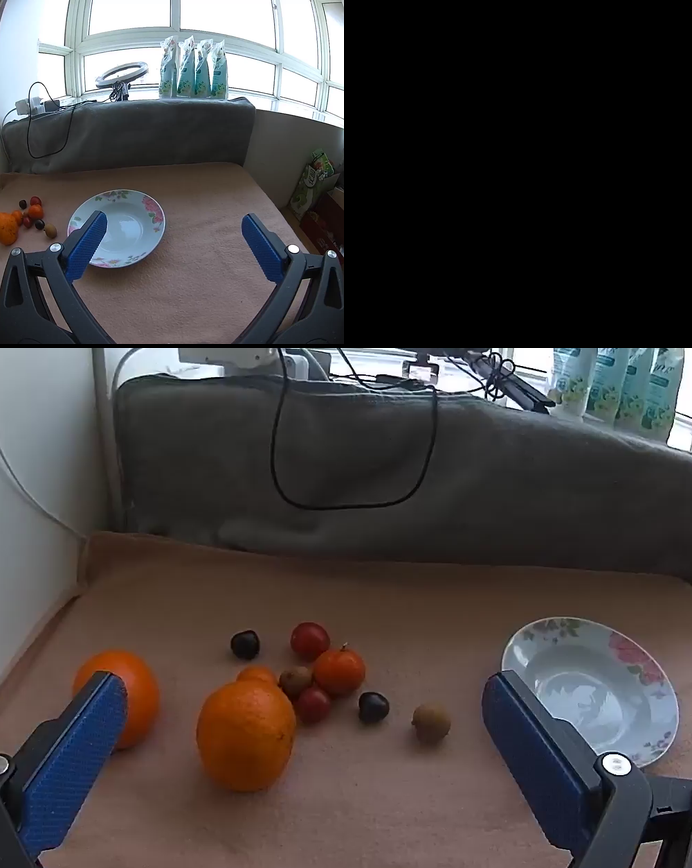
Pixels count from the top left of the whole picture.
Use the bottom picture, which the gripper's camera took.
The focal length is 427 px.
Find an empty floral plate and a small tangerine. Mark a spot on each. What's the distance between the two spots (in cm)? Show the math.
Empty floral plate: pixel (588, 690), depth: about 31.3 cm
Small tangerine: pixel (340, 669), depth: about 31.7 cm
Offset in the image plane: about 23.6 cm
Depth offset = 31.7 - 31.3 = 0.4 cm
Total distance = sqrt(offset in the image plane^2 + depth offset^2) = sqrt(23.6^2 + 0.4^2) = 23.6 cm
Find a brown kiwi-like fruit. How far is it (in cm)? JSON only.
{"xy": [429, 723], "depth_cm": 28.2}
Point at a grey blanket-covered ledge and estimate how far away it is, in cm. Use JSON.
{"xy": [409, 474], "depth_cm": 41.9}
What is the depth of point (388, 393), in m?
0.409
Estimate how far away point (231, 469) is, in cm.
44.4
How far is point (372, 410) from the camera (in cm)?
39.5
